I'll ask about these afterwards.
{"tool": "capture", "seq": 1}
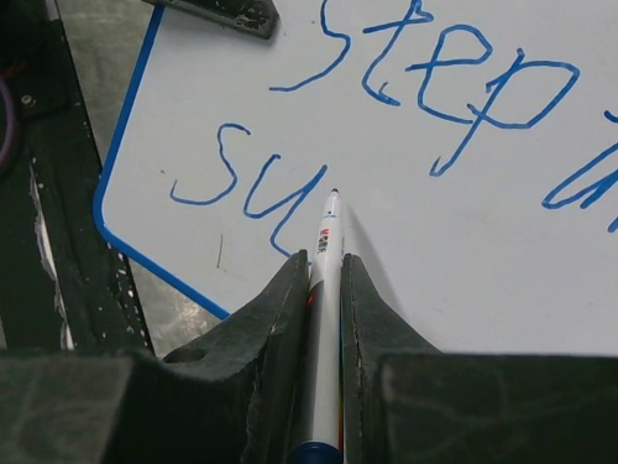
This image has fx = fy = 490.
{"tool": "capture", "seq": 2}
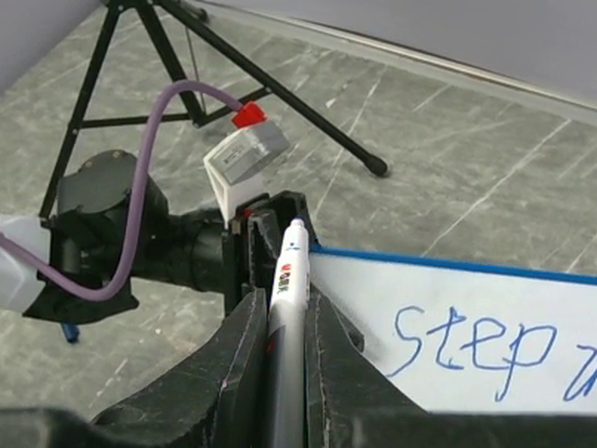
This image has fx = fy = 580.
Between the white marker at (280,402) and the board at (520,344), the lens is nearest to the white marker.
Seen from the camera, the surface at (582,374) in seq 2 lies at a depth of 0.40 meters.
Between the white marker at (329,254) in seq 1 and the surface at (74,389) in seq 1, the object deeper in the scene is the white marker at (329,254) in seq 1.
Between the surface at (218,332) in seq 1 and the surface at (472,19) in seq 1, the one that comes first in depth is the surface at (218,332) in seq 1.
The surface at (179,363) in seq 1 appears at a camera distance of 0.07 meters.
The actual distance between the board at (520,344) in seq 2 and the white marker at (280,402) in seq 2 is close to 0.35 meters.
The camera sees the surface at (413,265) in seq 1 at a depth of 0.21 meters.
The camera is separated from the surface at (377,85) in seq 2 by 0.76 meters.
